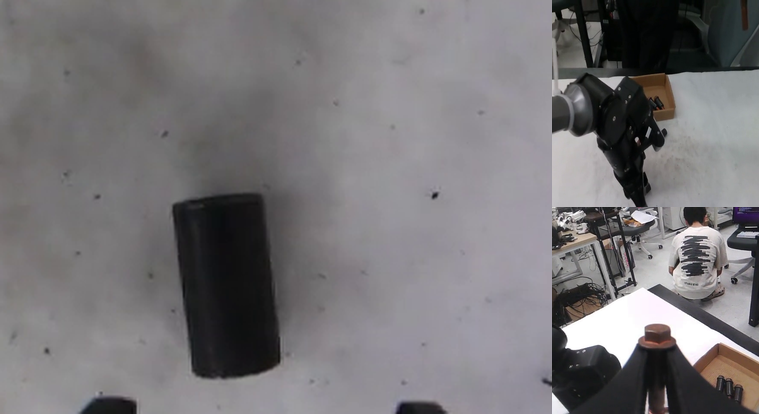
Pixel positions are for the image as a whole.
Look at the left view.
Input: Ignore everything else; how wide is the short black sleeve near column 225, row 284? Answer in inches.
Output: Probably around 0.7 inches.
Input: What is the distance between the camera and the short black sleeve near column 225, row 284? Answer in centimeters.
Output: Looks like 15.5 centimeters.
